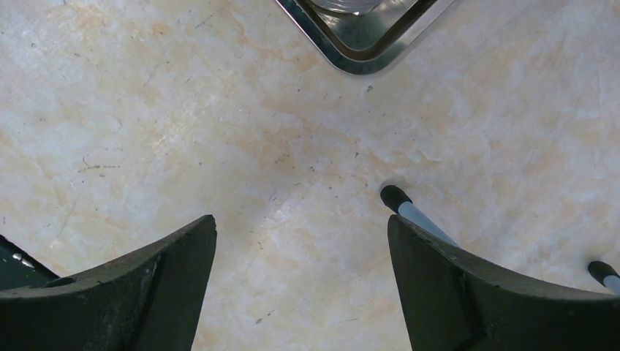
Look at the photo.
What is the distance between the bench at (220,110) and the surface at (68,180), measured point to point? Tell me briefly. Around 5.4 inches, point to point.
Does the bench at (220,110) lie beyond 6 inches of the camera? Write 1 for yes and 0 for no. 1
Identify the one closer to the camera: the surface at (285,185) or the surface at (550,216). Tell me briefly. The closer one is the surface at (285,185).
Report the depth value at the surface at (13,207). Tell me briefly. About 10.0 inches.
